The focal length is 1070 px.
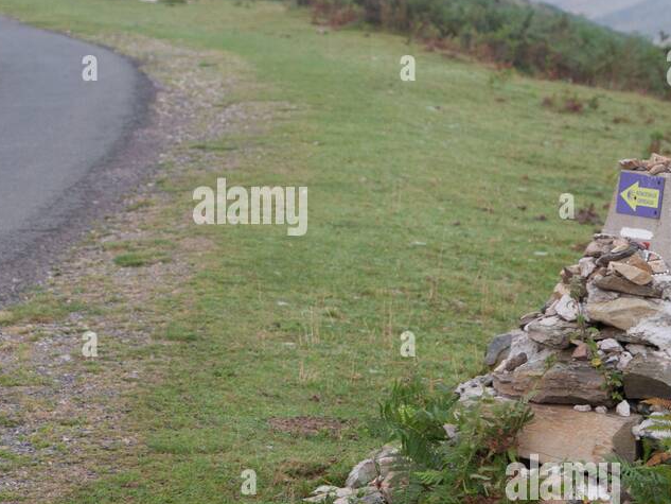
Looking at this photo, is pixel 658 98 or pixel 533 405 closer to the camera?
pixel 533 405

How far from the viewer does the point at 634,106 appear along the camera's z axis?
23.4 m

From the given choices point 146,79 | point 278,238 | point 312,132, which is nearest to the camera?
point 278,238

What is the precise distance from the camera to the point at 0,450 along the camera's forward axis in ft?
20.2

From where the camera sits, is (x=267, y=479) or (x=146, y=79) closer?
(x=267, y=479)

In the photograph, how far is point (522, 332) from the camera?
613 centimetres

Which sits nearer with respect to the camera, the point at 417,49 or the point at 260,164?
the point at 260,164

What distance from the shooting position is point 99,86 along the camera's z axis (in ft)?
66.0

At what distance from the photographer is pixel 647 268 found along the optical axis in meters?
5.77

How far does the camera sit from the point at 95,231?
36.9 ft

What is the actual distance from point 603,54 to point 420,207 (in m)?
16.8

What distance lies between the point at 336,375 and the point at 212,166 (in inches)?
275

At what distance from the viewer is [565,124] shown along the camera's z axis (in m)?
20.0

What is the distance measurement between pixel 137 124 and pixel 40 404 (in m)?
10.6

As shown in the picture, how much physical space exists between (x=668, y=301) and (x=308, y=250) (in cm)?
544

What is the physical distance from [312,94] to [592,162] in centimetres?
533

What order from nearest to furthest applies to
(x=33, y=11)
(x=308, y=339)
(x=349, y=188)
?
(x=308, y=339)
(x=349, y=188)
(x=33, y=11)

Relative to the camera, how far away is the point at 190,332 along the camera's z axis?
8308 millimetres

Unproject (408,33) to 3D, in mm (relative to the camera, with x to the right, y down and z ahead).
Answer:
(1981, -5978, 29608)

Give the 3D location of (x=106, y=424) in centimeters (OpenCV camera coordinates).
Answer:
(-144, 109, 663)

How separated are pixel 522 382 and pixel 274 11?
1185 inches

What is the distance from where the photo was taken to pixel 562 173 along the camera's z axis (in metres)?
16.0

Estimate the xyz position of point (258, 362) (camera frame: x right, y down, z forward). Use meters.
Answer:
(-0.57, 0.81, 7.85)
